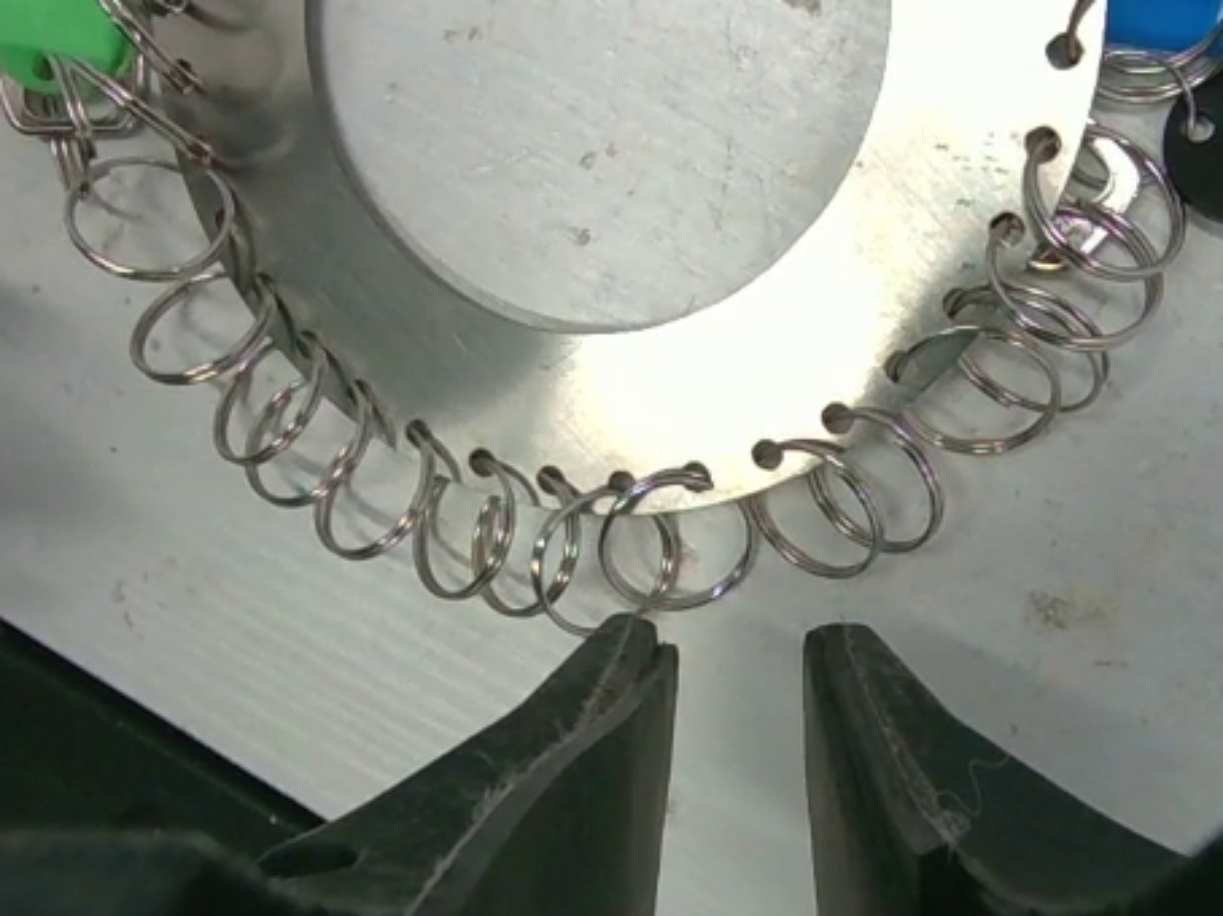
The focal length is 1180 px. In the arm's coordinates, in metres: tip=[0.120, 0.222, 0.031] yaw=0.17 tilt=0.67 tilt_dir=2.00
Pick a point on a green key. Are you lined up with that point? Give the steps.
Green key: at (47, 22)
Going straight down, the gripper lands at: (776, 569)
Offset right in the image ≈ -0.112 m
Offset up in the image ≈ 0.082 m
Image right, in the arm's axes = (cos(yaw), sin(yaw)) = (cos(0.17), sin(0.17)) = (0.986, 0.169)
Image up, in the arm's axes = (-sin(yaw), cos(yaw)) = (-0.169, 0.986)
Move = offset right × image right + offset up × image up = -0.112 × (0.986, 0.169) + 0.082 × (-0.169, 0.986) = (-0.124, 0.062) m
Goal = tip + move = (0.120, 0.222) + (-0.124, 0.062) = (-0.004, 0.284) m
Distance to move = √((-0.124)² + 0.062²) = 0.139 m
Lined up (within 0.02 m)? 0.139 ≥ 0.02, so no
